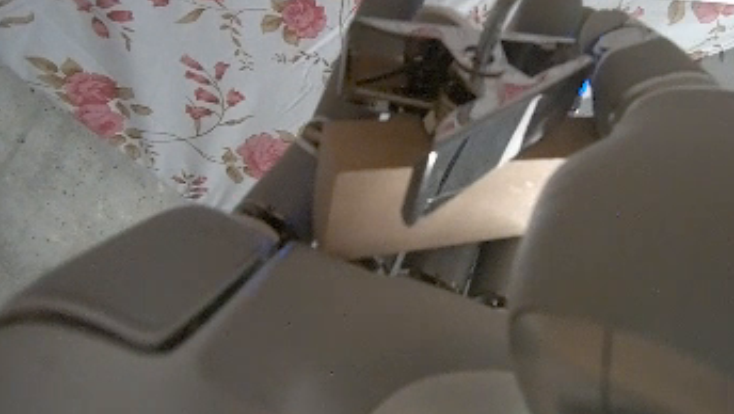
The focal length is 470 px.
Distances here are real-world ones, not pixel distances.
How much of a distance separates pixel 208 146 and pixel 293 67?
0.569 ft

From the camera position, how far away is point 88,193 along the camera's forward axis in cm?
77.5

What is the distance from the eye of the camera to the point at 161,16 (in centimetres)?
52.1

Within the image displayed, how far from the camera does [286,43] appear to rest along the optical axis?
0.541 meters

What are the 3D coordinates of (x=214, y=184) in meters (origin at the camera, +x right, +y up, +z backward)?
(-0.209, 0.032, -0.719)

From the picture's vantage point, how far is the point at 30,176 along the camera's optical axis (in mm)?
702

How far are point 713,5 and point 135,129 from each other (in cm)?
70.1

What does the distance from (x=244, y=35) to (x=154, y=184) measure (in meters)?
0.456

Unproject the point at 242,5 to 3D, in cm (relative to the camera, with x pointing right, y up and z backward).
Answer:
(-12.6, 19.5, -50.8)

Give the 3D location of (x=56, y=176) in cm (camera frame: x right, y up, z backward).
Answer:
(-41.7, 4.3, -73.4)

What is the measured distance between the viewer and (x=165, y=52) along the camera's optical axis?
55.5 centimetres

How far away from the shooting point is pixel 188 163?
0.689m

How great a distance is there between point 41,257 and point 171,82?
28.3 cm

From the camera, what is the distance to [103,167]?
0.814 meters

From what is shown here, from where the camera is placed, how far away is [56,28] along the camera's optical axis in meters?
0.538

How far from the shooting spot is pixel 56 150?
74.3 cm
